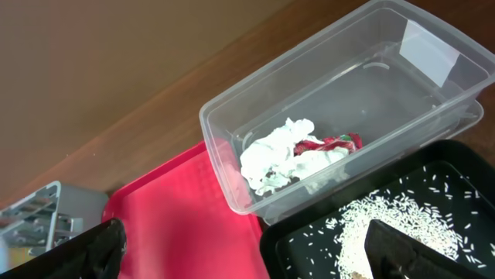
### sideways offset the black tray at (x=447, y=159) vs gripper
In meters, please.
0.249 meters to the right

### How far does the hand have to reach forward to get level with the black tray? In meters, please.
0.200 meters

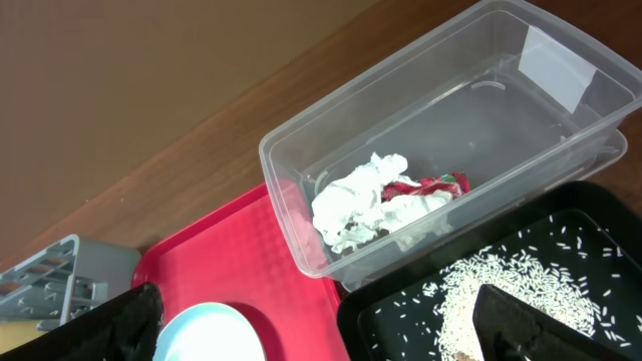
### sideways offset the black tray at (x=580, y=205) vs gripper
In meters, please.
0.249 meters to the right

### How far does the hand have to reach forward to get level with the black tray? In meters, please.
0.200 meters

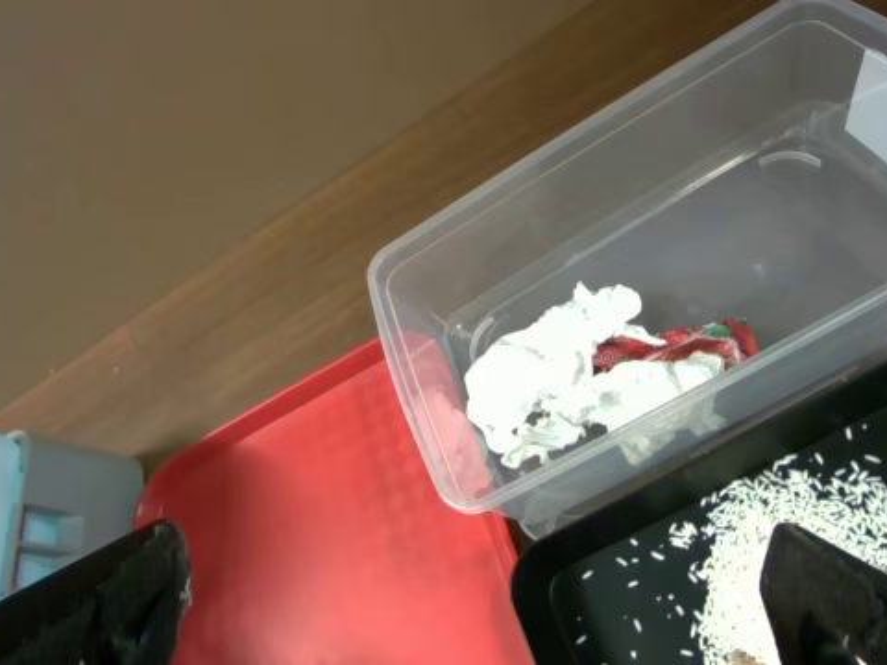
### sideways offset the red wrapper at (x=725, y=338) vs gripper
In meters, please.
0.144 meters to the right

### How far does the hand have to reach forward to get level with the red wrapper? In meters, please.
0.243 meters

